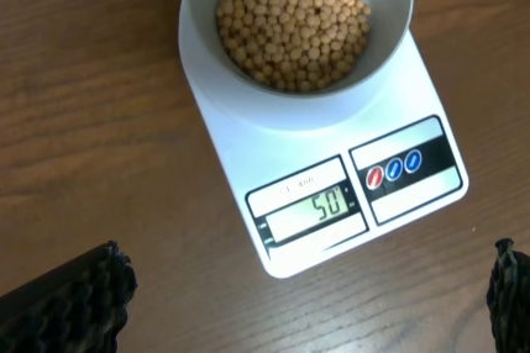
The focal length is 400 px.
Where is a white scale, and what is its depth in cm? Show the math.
Location: (342, 159)
Edges: (215, 146), (423, 64)
Size in the image = √((423 − 215)² + (146 − 64)²) = 224 px
Real size ≈ 15.0 cm
Depth = focal length × real size / size in the image = 400 × 15.0 / 224 = 26.8 cm
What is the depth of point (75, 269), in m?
0.08
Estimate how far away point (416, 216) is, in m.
0.27
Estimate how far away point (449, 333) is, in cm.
28.2
